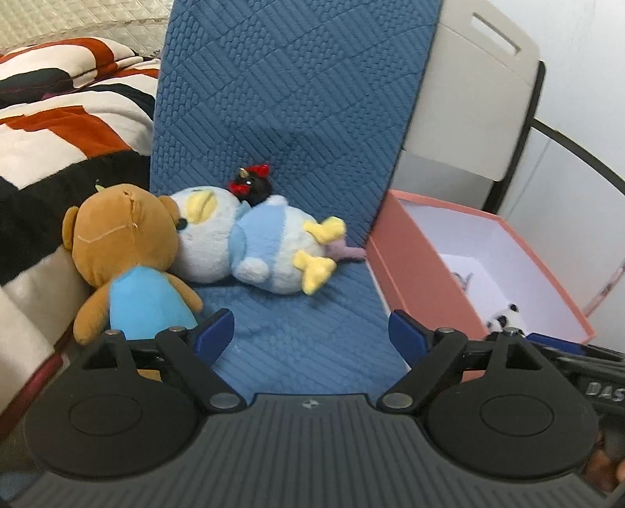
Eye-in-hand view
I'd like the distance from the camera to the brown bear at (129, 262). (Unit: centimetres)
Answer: 22.7 cm
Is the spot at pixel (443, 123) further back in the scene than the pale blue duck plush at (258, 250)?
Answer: yes
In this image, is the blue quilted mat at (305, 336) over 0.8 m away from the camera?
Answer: no
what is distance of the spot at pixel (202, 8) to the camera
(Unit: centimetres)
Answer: 25.3 cm
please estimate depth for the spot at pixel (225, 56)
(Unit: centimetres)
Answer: 30.0 cm
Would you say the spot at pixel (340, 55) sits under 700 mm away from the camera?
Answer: yes
